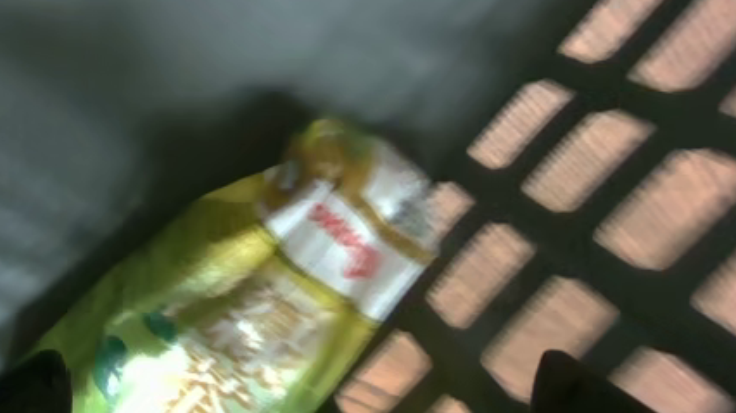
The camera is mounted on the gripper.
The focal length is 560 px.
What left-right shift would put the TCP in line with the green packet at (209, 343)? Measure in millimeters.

18 mm to the left.

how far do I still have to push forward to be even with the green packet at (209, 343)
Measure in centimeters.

2.7 cm.

